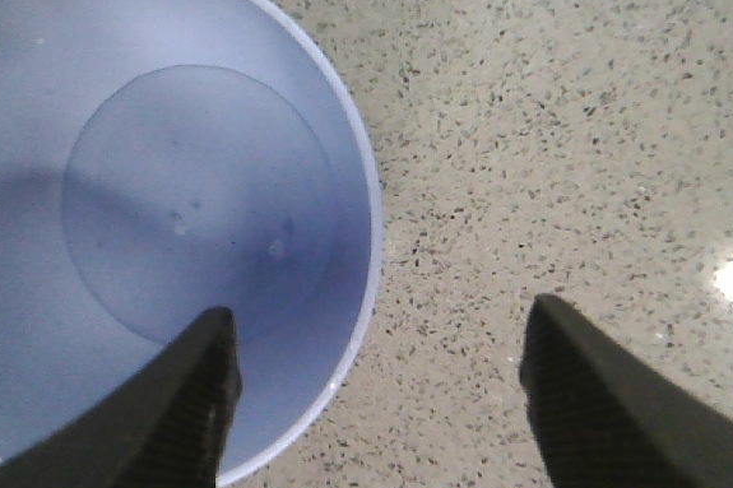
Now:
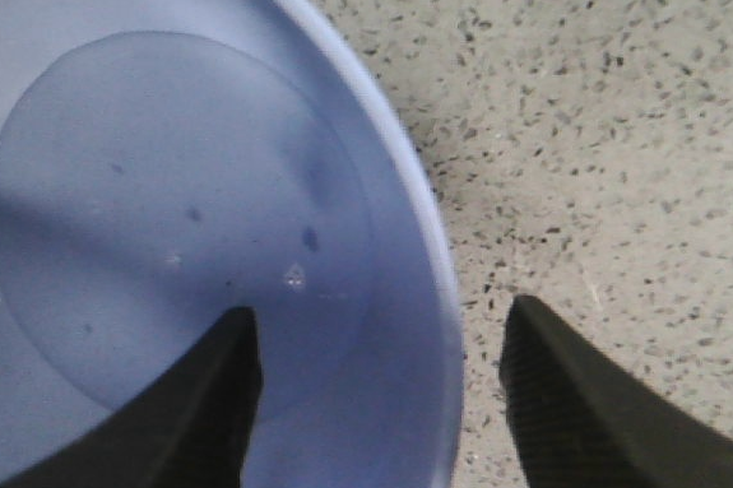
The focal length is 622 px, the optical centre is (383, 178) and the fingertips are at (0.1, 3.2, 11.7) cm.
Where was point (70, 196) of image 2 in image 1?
[127, 175]
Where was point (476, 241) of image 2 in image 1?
[407, 217]
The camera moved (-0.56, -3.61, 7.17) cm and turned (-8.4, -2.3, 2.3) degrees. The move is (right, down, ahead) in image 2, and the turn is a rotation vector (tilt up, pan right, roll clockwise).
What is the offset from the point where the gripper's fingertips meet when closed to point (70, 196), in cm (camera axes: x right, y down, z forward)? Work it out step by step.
In image 1: (127, 175)
Lens distortion: small
Corrected for the turn = (127, 175) rotated by (8.4, 2.3, -2.3) degrees = (152, 94)
Shift in y = 94 - 196 = -102 px
Pixels from centre = 94 - 178 = -84 px
Depth = (focal length * move down - pixels from centre * move ahead) / shift = (622 * (-3.61) - (-84) * 7.17) / (-102) = (-2245.42 - (-602.28)) / (-102) = -1643.14 / (-102) = 16.1 cm
Right of the camera = (x - centre x) * depth / focal length = (70 - 383) * 16.1 / 622 = -8.1 cm
Down from the camera = (y - centre y) * depth / focal length = (196 - 178) * 16.1 / 622 = 0.5 cm
From the fingertips = (right, down, depth) - fingertips = (-8.1, 0.5, 16.1) - (0.1, 3.2, 11.7) = (-8.2, -2.7, 4.4) cm
Between the fingers? no
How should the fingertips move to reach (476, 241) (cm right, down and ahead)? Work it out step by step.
In image 1: (407, 217)
Lens distortion: small
Corrected for the turn = (407, 217) rotated by (8.4, 2.3, -2.3) degrees = (432, 124)
Shift in y = 124 - 241 = -117 px
Pixels from centre = 124 - 178 = -54 px
Depth = (focal length * move down - pixels from centre * move ahead) / shift = (622 * (-3.61) - (-54) * 7.17) / (-117) = (-2245.42 - (-387.18)) / (-117) = -1858.24 / (-117) = 15.9 cm
Right of the camera = (x - centre x) * depth / focal length = (476 - 383) * 15.9 / 622 = 2.4 cm
Down from the camera = (y - centre y) * depth / focal length = (241 - 178) * 15.9 / 622 = 1.6 cm
From the fingertips = (right, down, depth) - fingertips = (2.4, 1.6, 15.9) - (0.1, 3.2, 11.7) = (2.3, -1.6, 4.2) cm
Between the fingers? no
